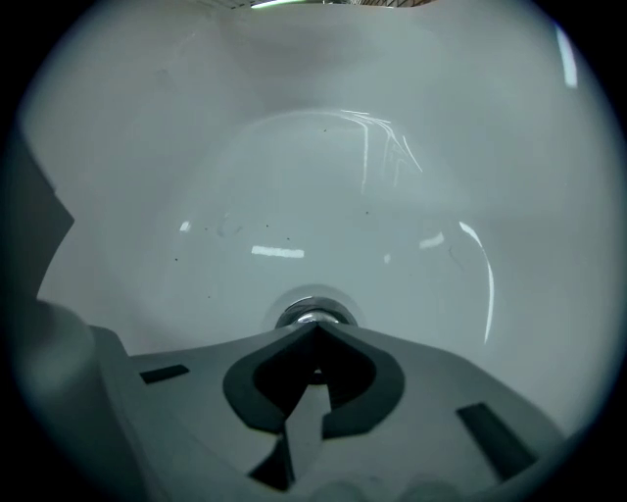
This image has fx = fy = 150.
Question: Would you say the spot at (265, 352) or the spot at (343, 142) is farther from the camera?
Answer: The spot at (343, 142)

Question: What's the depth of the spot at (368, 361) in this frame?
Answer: About 6 centimeters

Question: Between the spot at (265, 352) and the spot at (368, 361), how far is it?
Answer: About 5 centimeters

